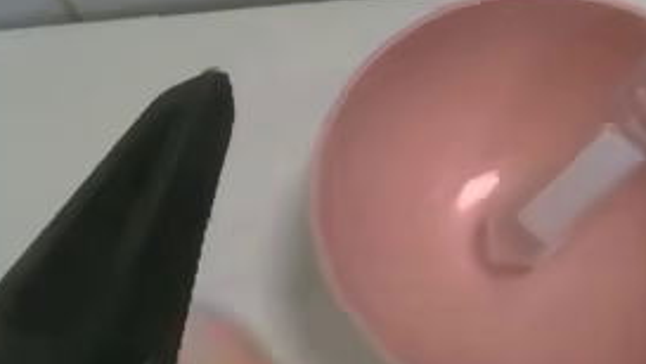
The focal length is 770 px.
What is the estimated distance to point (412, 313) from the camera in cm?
27.3

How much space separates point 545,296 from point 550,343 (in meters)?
0.019

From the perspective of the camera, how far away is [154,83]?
0.368m

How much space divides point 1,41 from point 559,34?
27.3 cm

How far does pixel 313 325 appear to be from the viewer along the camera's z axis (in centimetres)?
30.6

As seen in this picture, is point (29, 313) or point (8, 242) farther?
point (8, 242)

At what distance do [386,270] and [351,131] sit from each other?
0.169ft

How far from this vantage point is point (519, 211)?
286 mm

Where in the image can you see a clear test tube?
[599,180]

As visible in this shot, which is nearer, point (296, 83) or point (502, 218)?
point (502, 218)

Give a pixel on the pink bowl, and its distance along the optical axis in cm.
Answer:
(616, 334), 26.6 cm

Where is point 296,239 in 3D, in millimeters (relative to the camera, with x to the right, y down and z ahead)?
(-9, 24, 323)

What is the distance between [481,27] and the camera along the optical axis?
0.904 feet

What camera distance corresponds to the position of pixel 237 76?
1.189 feet

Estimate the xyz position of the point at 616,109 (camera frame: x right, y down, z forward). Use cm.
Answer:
(11.2, -2.7, 28.0)

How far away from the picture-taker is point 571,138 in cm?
29.8

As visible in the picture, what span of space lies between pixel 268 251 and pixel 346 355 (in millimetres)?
55

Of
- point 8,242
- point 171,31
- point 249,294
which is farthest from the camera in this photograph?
point 171,31

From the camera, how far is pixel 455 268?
292 mm
